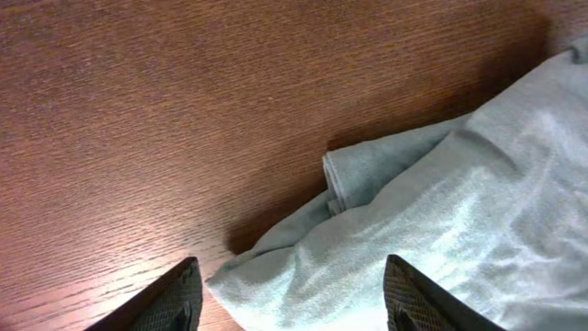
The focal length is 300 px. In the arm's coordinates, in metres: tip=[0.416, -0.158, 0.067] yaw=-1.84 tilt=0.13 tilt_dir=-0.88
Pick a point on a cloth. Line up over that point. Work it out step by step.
Cloth: at (456, 194)
Where the gripper would land: (283, 179)
Offset right in the picture ≈ 0.073 m
Offset up in the picture ≈ 0.009 m, ignoring height (the point only appears below the landing spot because of the viewpoint)
Picture right, in the arm's axes = (cos(yaw), sin(yaw)) = (cos(-1.84), sin(-1.84)) = (-0.266, -0.964)
Picture up, in the arm's axes = (-sin(yaw), cos(yaw)) = (0.964, -0.266)
Move = offset right · picture right + offset up · picture up = 0.073 · (-0.266, -0.964) + 0.009 · (0.964, -0.266) = (-0.011, -0.073) m
Target = tip + move = (0.416, -0.158) + (-0.011, -0.073) = (0.405, -0.231) m
Length of the move = √((-0.011)² + (-0.073)²) = 0.074 m
Lined up already (within 0.02 m)? 0.074 ≥ 0.02, so no
